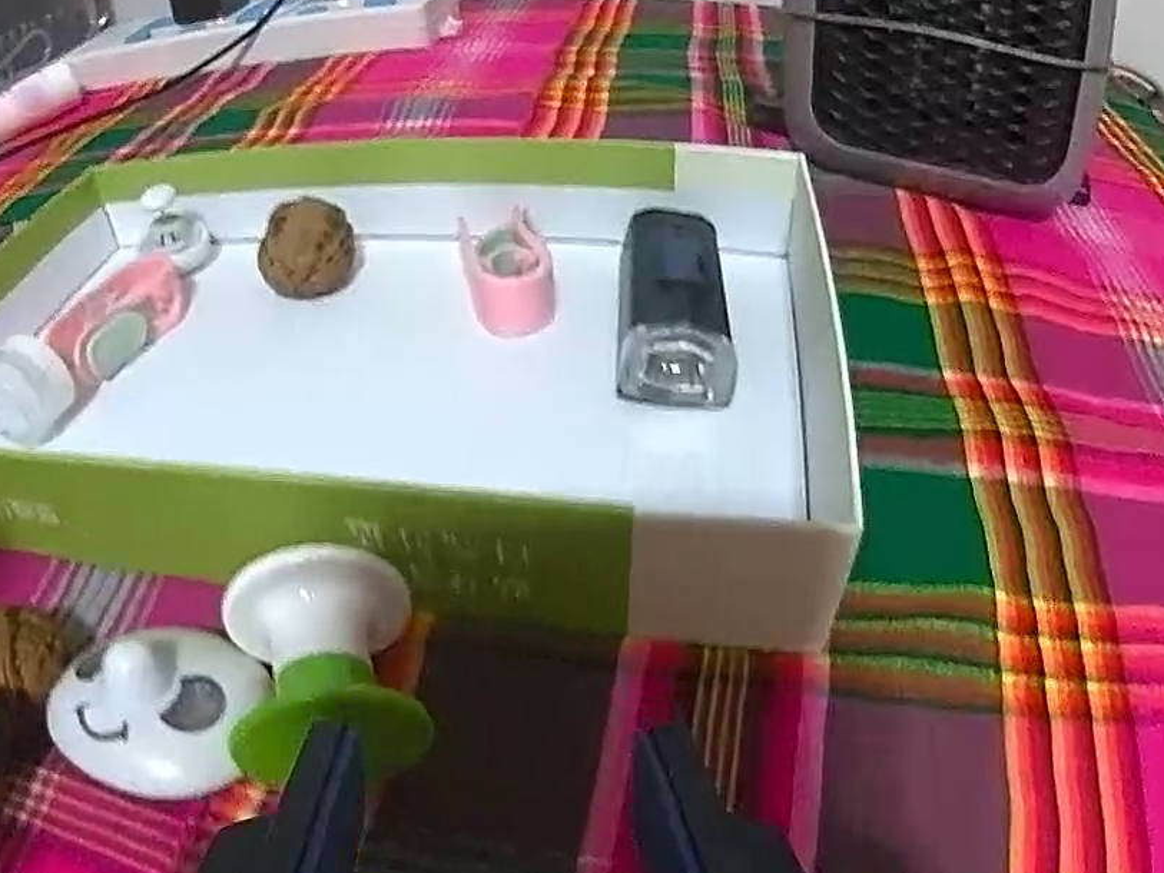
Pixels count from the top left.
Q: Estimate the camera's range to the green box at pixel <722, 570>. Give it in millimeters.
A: About 143 millimeters
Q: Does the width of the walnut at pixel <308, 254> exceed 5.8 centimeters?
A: Nope
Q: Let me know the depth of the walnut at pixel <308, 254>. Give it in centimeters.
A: About 23.9 centimeters
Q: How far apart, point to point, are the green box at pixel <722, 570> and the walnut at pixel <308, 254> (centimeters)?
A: About 15.7 centimeters
